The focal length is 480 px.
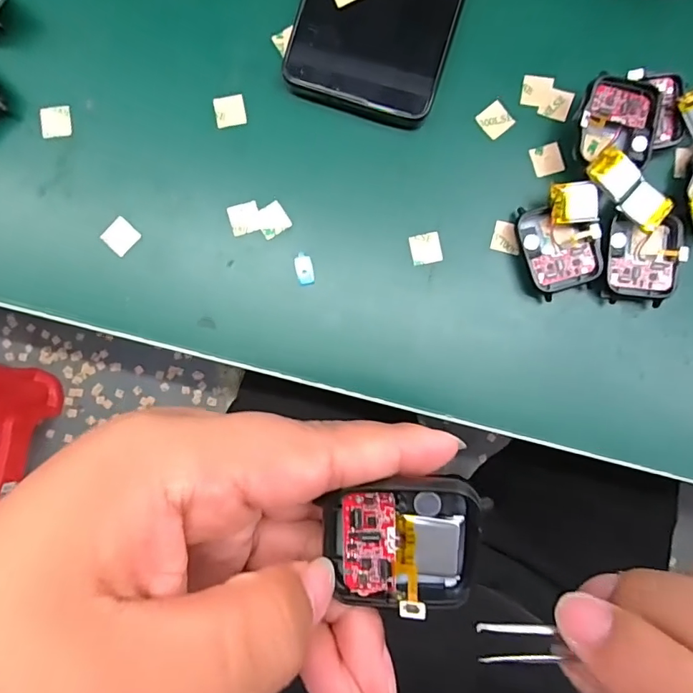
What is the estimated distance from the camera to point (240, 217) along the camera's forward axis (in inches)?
9.88

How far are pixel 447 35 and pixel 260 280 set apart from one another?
156mm

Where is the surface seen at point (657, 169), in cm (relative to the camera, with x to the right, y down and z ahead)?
(16.6, -9.5, 25.6)

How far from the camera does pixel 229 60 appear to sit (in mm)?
253

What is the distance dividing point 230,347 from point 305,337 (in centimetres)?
4.0

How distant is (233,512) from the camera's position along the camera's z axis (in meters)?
0.111

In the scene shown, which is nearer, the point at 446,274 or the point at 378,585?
the point at 378,585

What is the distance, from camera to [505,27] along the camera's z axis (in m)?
0.249

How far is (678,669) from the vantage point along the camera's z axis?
9.9cm

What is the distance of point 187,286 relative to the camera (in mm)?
251

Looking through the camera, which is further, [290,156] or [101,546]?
[290,156]

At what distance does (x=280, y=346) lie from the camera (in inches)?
9.92

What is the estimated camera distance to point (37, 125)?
251 mm

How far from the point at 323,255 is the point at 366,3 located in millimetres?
127

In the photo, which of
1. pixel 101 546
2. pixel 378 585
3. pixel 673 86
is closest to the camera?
pixel 101 546

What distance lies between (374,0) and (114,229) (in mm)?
176

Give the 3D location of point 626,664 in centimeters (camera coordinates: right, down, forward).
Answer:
(6.1, 6.9, 10.5)

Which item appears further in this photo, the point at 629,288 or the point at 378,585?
the point at 629,288

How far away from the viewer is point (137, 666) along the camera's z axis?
3.44 inches

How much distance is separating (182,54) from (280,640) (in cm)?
27.4

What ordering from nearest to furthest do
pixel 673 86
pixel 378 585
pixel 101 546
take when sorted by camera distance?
1. pixel 101 546
2. pixel 378 585
3. pixel 673 86

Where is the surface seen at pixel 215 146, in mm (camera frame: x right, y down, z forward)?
(-69, -105, 252)

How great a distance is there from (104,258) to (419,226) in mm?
165
